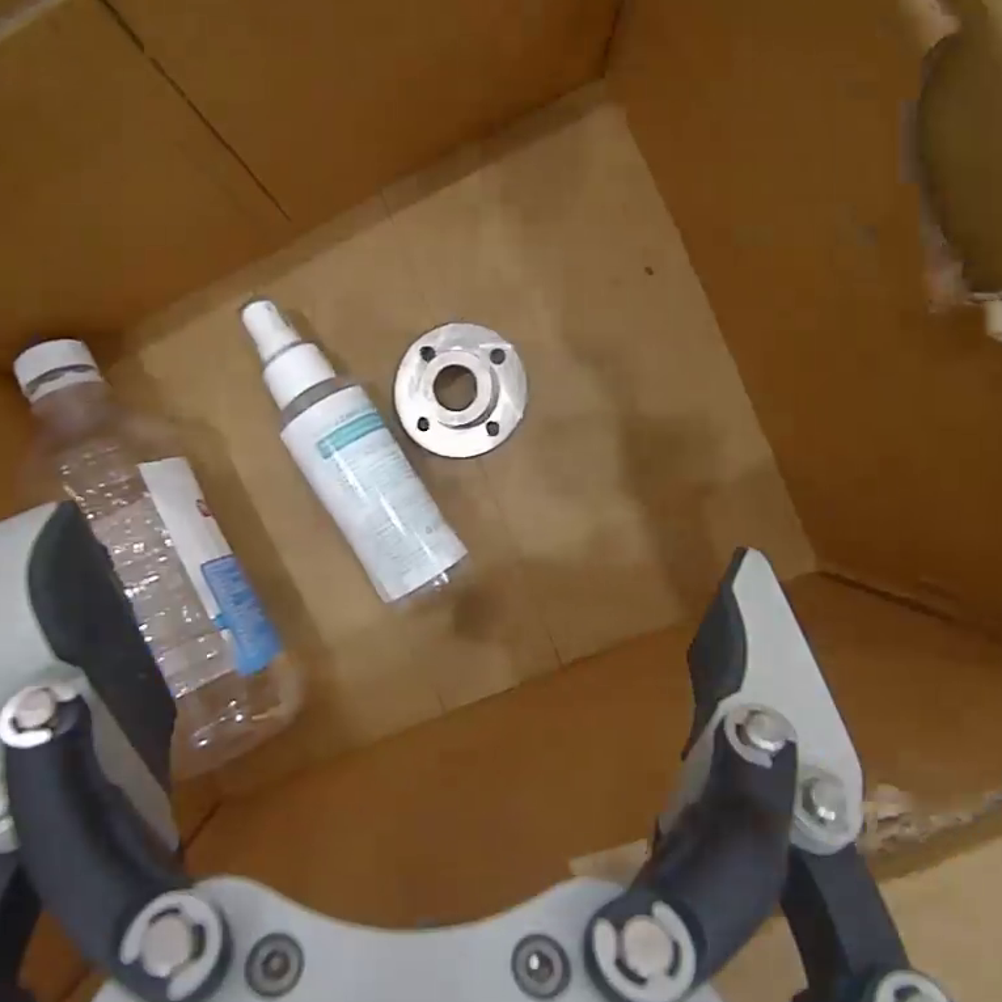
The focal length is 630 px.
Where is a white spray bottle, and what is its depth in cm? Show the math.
Location: (352, 459)
Edges: (250, 301), (433, 590)
Size in the image = sqrt((433 - 250)^2 + (590 - 301)^2) = 342 px
Actual size: about 14.0 cm
Distance from the camera = focal length * actual size / size in the image = 630 * 14.0 / 342 = 25.8 cm
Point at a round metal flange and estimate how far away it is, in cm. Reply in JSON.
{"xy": [461, 387], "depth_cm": 26.8}
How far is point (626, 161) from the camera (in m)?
0.260
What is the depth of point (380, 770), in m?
0.259
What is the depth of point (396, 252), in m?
0.273
